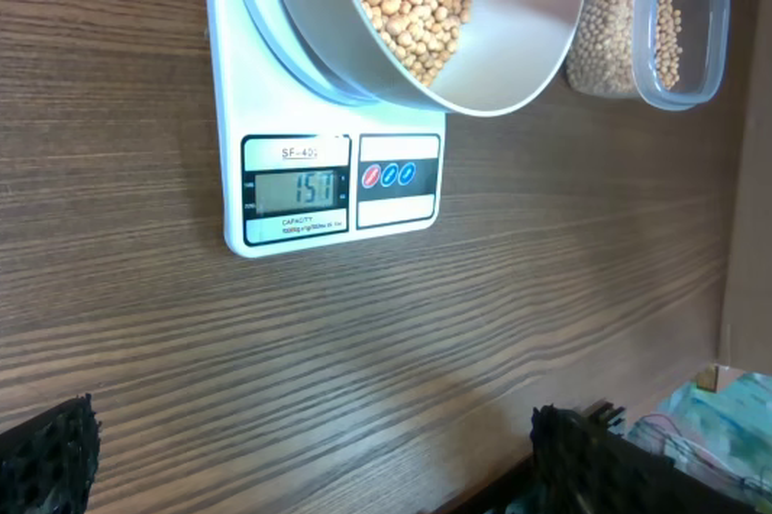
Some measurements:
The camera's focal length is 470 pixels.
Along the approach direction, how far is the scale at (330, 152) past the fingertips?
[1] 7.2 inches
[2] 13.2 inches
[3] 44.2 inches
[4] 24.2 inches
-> 1
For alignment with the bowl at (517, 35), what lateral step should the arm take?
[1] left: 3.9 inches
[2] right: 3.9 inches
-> 2
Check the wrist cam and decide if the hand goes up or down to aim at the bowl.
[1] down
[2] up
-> 2
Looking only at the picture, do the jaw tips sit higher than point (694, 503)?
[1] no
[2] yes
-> 2
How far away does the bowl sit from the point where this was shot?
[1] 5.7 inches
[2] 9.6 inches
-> 2
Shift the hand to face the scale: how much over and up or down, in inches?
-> right: 0.1 inches; up: 0.5 inches
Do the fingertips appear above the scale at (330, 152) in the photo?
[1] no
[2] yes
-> 1
